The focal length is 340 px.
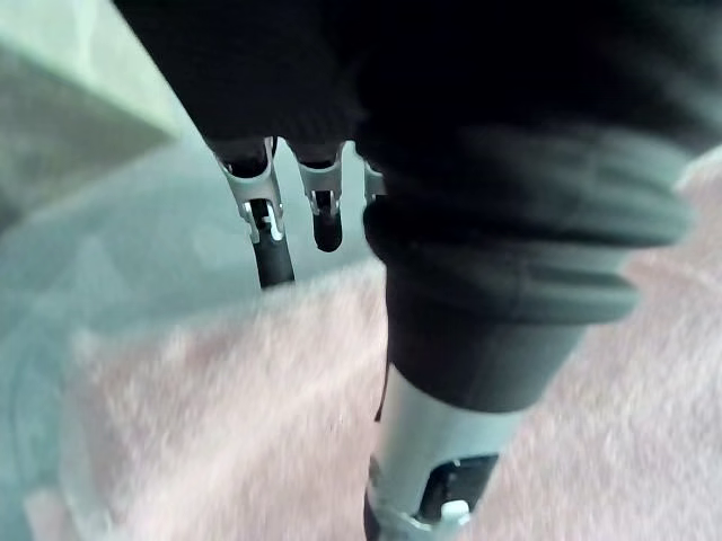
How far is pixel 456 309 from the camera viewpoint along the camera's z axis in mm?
67

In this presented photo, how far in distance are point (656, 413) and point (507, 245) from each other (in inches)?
4.24

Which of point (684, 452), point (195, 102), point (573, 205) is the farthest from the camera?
point (684, 452)

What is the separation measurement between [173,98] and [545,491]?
267mm

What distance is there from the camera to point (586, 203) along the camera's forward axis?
5.7 centimetres

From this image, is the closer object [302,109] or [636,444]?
[302,109]

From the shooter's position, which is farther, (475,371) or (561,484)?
(561,484)

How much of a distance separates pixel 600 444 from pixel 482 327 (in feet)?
0.305

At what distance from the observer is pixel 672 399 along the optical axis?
4.68 inches

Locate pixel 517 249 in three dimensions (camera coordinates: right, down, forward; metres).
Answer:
(0.027, -0.006, 0.062)

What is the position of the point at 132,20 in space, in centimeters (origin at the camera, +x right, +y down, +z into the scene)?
(-4.5, -4.9, 6.4)

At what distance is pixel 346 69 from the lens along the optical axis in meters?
0.063

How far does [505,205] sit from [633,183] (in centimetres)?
2.0

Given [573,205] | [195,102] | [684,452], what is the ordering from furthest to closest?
[684,452] > [195,102] > [573,205]

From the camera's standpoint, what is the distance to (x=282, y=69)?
0.222 feet

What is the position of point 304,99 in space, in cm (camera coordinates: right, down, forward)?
(-1.4, -3.8, 7.2)

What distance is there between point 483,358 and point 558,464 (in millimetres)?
84

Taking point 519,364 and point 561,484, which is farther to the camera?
point 561,484

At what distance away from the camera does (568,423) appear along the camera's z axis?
123mm

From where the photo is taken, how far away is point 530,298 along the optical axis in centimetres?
6.4

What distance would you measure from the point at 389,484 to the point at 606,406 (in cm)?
8.8

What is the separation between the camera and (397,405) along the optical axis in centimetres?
8.2

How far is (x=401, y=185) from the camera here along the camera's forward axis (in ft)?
0.216
